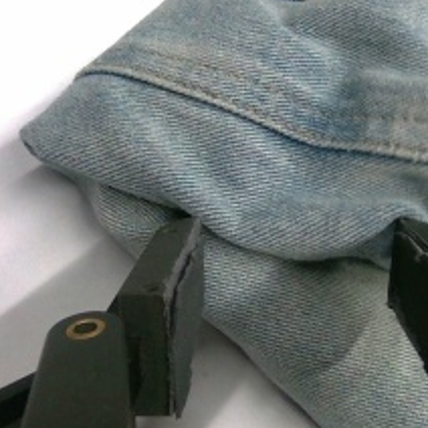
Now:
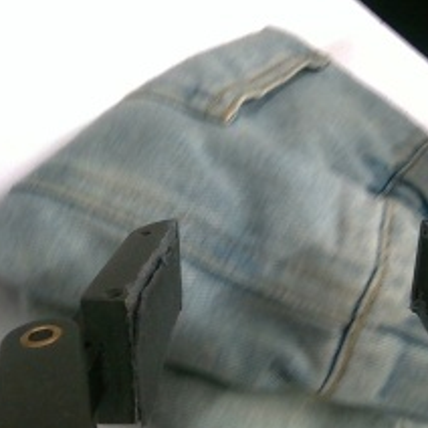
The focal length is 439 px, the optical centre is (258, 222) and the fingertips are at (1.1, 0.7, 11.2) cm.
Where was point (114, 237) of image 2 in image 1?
[193, 112]
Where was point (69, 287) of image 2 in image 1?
[145, 173]
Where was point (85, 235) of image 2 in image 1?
[162, 113]
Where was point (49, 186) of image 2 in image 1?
[116, 69]
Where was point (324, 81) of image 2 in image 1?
out of view
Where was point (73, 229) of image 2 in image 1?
[148, 108]
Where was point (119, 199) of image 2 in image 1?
[195, 76]
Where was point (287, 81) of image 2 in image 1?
out of view
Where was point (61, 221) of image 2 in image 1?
[134, 100]
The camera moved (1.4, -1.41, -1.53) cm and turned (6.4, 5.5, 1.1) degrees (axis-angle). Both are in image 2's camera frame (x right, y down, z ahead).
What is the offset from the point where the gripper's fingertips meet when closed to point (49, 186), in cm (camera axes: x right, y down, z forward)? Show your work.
In image 1: (116, 69)
Lens distortion: small
Corrected for the turn = (116, 69) rotated by (-6.4, -5.5, -1.1) degrees = (71, 121)
Parallax in y = 121 − 186 = -65 px
Pixels from centre = 121 − 222 = -101 px
Depth = (focal length × move down − pixels from centre × move ahead) / parallax = (439 × (-1.41) − (-101) × (-1.53)) / (-65) = (-618.99 − 154.53) / (-65) = -773.52 / (-65) = 11.9 cm
Right of the camera = (x − centre x) × depth / focal length = (49 − 258) × 11.9 / 439 = -5.7 cm
Down from the camera = (y − centre y) × depth / focal length = (186 − 222) × 11.9 / 439 = -1.0 cm
Offset = (right, down, depth) − fingertips = (-5.7, -1.0, 11.9) − (1.1, 0.7, 11.2) = (-6.8, -1.7, 0.7) cm
Would the fingertips close on that exact spot? no
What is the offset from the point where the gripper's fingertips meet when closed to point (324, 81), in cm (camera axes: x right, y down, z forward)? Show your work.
In image 1: out of view, so can't triangulate
Depth by eye ≈ 21.0 cm
Right of the camera = (x − centre x) × depth / focal length = (324 − 258) × 21.0 / 439 = 3.2 cm
Down from the camera = (y − centre y) × depth / focal length = (81 − 222) × 21.0 / 439 = -6.7 cm
Offset = (right, down, depth) − fingertips = (3.2, -6.7, 21.0) − (1.1, 0.7, 11.2) = (2.1, -7.4, 9.8) cm
Would the fingertips close on that exact spot? no
